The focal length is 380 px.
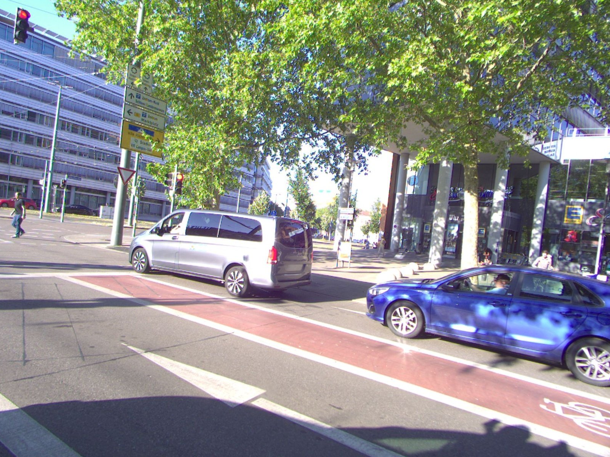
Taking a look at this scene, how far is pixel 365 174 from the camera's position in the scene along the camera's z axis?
24.2 m

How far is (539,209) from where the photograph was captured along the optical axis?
3411cm

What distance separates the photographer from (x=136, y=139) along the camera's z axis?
54.8 ft

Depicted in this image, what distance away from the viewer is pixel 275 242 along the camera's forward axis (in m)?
8.01

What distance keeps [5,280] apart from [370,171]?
19.9 meters

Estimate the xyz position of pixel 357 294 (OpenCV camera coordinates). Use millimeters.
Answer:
(1455, 1781, 10525)

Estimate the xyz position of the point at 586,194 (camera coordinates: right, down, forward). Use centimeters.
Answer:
(2443, -283, 3330)

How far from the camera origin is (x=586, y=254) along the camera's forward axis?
33.3 meters

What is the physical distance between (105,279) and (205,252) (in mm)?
2335

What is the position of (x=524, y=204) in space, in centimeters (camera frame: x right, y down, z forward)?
(2054, -213, 3576)

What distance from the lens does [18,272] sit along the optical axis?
26.4 feet

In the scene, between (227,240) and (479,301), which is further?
(227,240)

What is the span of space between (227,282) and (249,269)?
68cm

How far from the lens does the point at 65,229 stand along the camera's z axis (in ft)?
76.5

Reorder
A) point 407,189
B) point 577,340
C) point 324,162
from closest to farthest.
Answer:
point 577,340
point 324,162
point 407,189

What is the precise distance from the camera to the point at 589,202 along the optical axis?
109 ft

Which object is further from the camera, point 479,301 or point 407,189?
point 407,189

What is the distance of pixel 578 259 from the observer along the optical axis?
3327 centimetres

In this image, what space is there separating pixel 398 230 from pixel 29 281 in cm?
3330

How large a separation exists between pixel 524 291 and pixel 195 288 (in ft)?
22.2

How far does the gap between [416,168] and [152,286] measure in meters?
9.64

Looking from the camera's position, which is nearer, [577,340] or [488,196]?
[577,340]

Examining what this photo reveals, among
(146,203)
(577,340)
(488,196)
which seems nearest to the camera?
(577,340)
